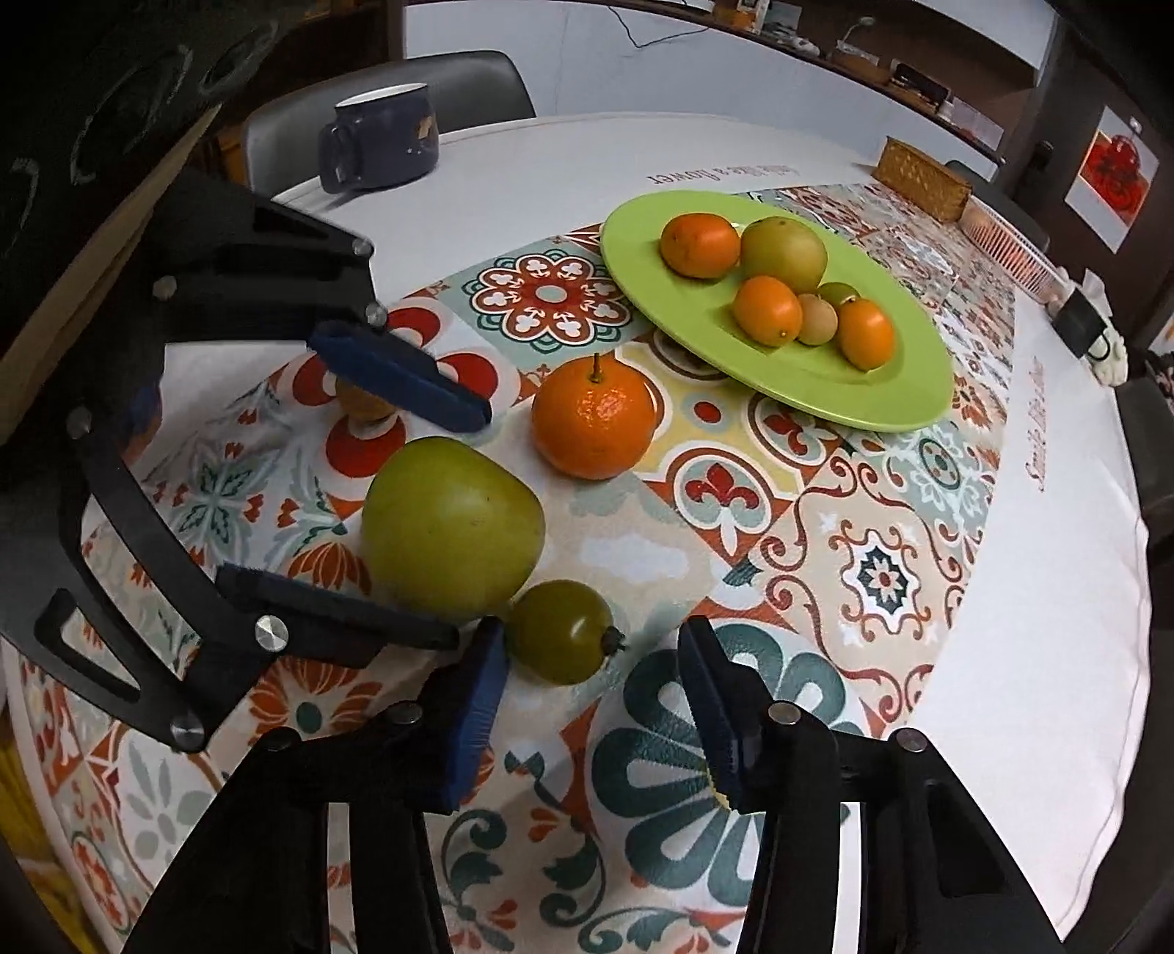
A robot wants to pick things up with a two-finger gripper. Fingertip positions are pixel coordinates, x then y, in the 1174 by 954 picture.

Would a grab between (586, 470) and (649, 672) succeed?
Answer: No

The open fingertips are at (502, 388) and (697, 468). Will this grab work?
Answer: Yes

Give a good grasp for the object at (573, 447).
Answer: [[509, 398], [680, 472]]

